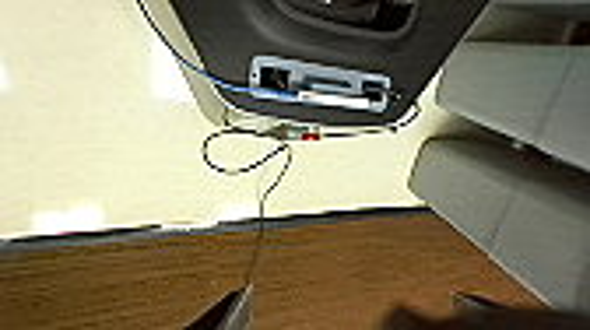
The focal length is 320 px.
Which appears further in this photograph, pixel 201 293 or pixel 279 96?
pixel 201 293

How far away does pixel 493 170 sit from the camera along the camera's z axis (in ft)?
2.85

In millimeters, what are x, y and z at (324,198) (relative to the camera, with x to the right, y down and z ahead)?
(95, 106, 1014)

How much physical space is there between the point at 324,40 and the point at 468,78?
0.63 metres

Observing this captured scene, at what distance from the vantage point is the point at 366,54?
0.47 meters

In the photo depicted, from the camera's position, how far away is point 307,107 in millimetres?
458

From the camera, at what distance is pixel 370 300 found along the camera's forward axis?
4.185ft

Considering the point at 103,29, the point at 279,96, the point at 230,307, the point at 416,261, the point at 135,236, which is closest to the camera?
the point at 230,307

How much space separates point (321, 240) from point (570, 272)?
0.64 meters

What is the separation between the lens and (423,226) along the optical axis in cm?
124.6

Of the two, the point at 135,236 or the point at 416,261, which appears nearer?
the point at 135,236

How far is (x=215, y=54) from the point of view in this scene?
40.1 cm

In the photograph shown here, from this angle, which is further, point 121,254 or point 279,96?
point 121,254

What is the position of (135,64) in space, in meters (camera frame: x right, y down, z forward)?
(-0.347, -0.218, 0.691)

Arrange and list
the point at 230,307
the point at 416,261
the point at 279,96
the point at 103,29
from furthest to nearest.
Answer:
the point at 416,261 → the point at 103,29 → the point at 279,96 → the point at 230,307

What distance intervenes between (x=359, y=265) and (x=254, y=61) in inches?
38.64

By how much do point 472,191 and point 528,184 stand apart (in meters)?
0.14

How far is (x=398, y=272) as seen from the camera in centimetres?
128.9

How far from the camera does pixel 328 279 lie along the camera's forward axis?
1173 millimetres

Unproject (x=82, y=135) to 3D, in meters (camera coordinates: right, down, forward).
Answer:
(-0.475, -0.067, 0.712)

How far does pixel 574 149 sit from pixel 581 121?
58 millimetres

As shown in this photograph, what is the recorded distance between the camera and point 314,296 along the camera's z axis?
118.1 centimetres

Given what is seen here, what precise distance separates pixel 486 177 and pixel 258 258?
0.71 metres
